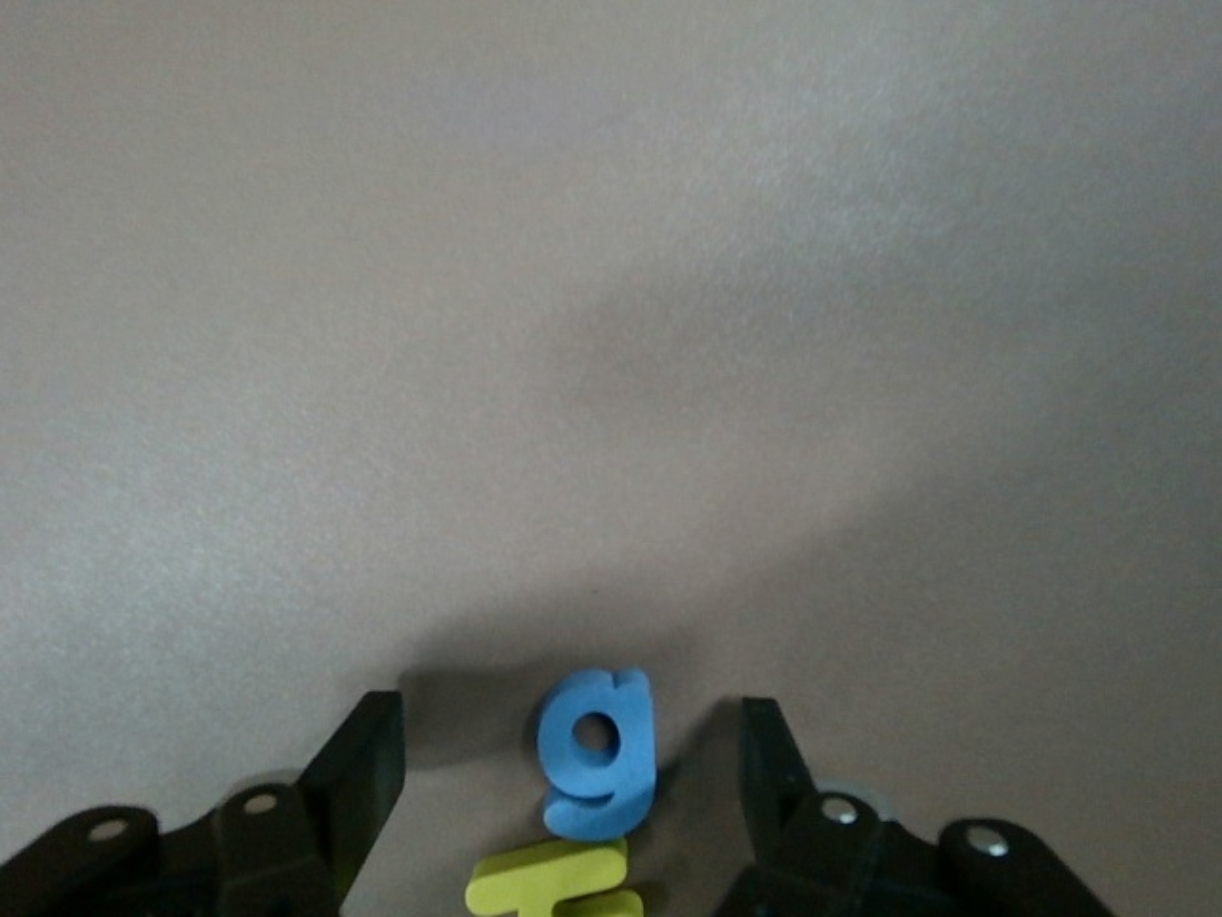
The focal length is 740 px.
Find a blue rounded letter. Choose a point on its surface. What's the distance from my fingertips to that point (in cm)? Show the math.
Where the fingertips would meet: pixel (570, 746), depth ≈ 16.4 cm
Blue rounded letter: pixel (598, 751), depth ≈ 15.5 cm
Forward = object depth - fingertip depth = 15.5 - 16.4 = -0.9 cm
Right of the fingertips ≈ 0.6 cm
Down from the fingertips ≈ -0.3 cm
Straight-line distance = √(forward² + right² + down²) = √((-0.9)² + 0.6² + (-0.3)²) = 1.1 cm
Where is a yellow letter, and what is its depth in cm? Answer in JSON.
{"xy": [550, 879], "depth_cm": 14.9}
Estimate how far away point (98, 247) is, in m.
0.149
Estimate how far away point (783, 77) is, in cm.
14.9
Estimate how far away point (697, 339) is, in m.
0.152
